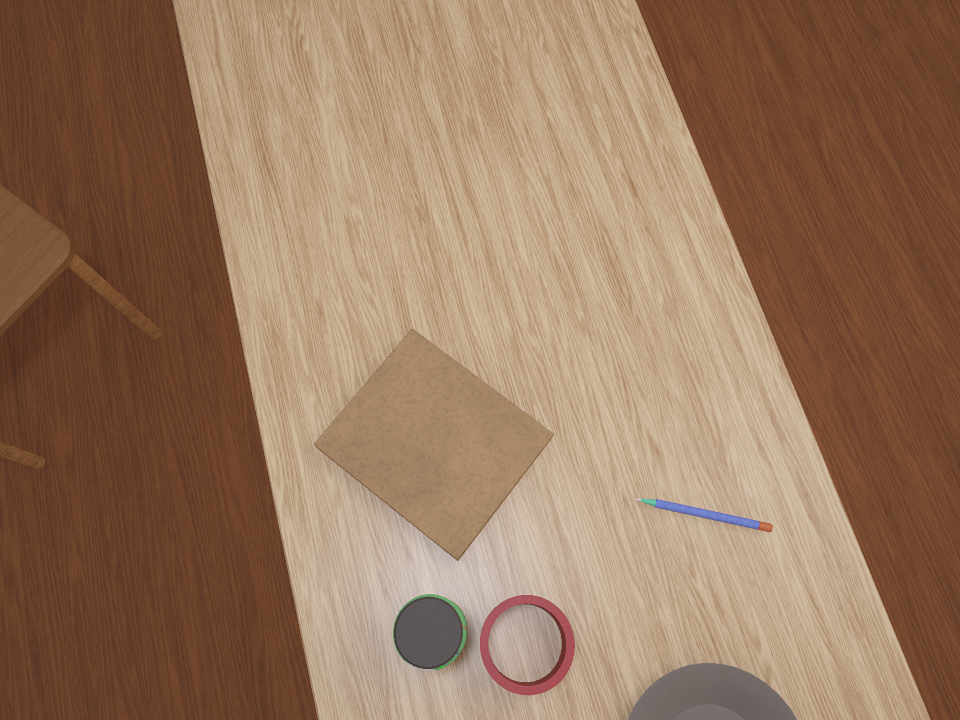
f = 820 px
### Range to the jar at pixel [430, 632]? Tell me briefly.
Depth: 71.6 cm.

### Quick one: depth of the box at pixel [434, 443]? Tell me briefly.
Its depth is about 88.1 cm.

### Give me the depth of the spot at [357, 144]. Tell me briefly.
It's 101.7 cm away.

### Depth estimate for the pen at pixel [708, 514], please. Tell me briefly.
Estimated at 87.0 cm.

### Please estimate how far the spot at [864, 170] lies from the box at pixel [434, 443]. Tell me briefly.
Roughly 164.4 cm in a straight line.

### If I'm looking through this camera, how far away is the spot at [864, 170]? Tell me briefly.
That's 204.7 cm.

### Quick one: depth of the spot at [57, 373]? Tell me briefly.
Looks like 189.0 cm.

